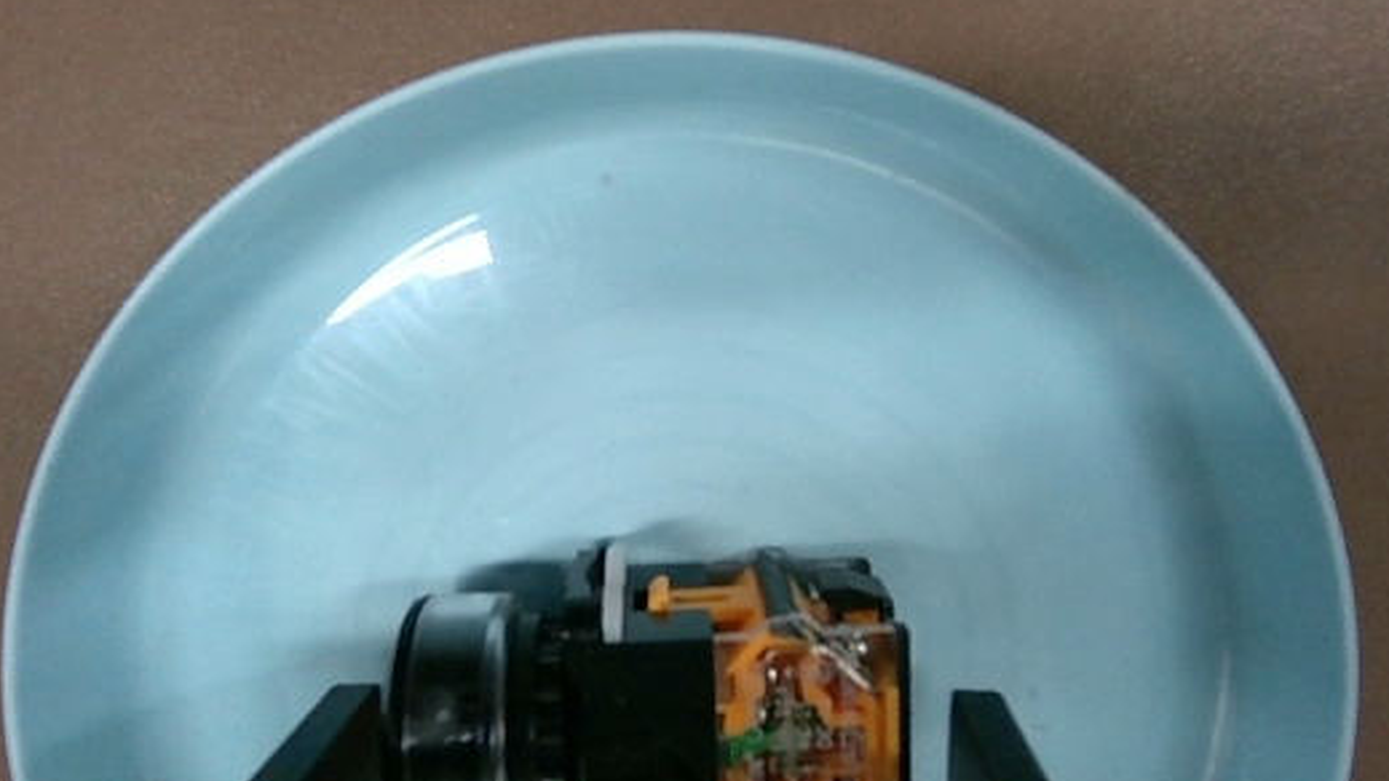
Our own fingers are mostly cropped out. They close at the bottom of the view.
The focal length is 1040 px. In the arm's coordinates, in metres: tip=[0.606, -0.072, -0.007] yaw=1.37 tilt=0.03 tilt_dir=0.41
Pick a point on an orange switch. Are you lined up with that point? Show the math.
Orange switch: at (670, 736)
Spot straight below the gripper: (666, 754)
Error right in the picture: about 0.002 m
Error up in the picture: about 0.019 m
Picture right, in the arm's axes = (cos(yaw), sin(yaw)) = (cos(1.37), sin(1.37)) = (0.199, 0.980)
Picture up, in the arm's axes = (-sin(yaw), cos(yaw)) = (-0.980, 0.199)
Move = error right * picture right + error up * picture up = 0.002 * (0.199, 0.980) + 0.019 * (-0.980, 0.199) = (-0.018, 0.006) m
Goal = tip + move = (0.606, -0.072) + (-0.018, 0.006) = (0.588, -0.066) m
Distance to move = sqrt((-0.018)^2 + 0.006^2) = 0.019 m
Lined up (within 0.02 m)? 0.019 < 0.02, so yes
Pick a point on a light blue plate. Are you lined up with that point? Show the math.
Light blue plate: at (670, 244)
Spot straight below the gripper: (666, 754)
Error right in the picture: about 0.003 m
Error up in the picture: about 0.080 m
Picture right, in the arm's axes = (cos(yaw), sin(yaw)) = (cos(1.37), sin(1.37)) = (0.199, 0.980)
Picture up, in the arm's axes = (-sin(yaw), cos(yaw)) = (-0.980, 0.199)
Move = error right * picture right + error up * picture up = 0.003 * (0.199, 0.980) + 0.080 * (-0.980, 0.199) = (-0.078, 0.019) m
Goal = tip + move = (0.606, -0.072) + (-0.078, 0.019) = (0.528, -0.053) m
Distance to move = sqrt((-0.078)^2 + 0.019^2) = 0.080 m
Lined up (within 0.02 m)? 0.080 >= 0.02, so no
